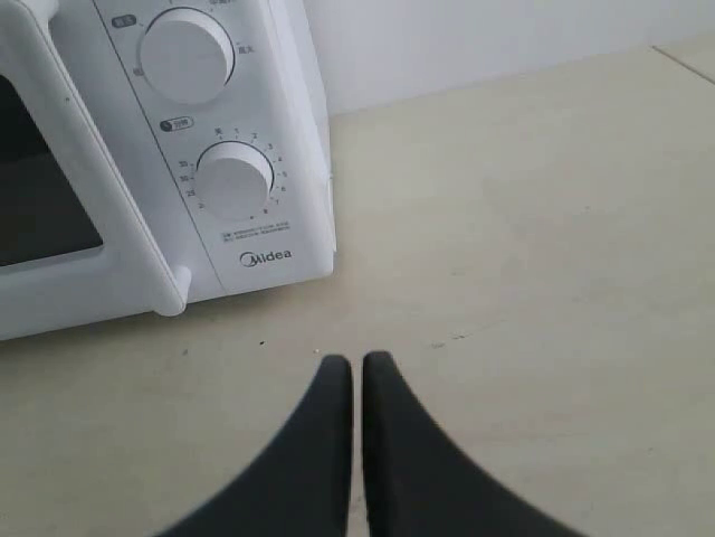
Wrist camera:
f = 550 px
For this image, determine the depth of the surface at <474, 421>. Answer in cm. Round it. 30 centimetres.
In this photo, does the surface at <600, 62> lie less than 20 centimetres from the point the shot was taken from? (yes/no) No.
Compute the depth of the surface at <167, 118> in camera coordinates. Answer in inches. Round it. 12 inches.
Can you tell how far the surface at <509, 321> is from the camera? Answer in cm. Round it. 35 centimetres.
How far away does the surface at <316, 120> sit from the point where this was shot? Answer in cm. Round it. 44 centimetres.
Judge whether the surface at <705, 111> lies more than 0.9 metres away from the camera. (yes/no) No.
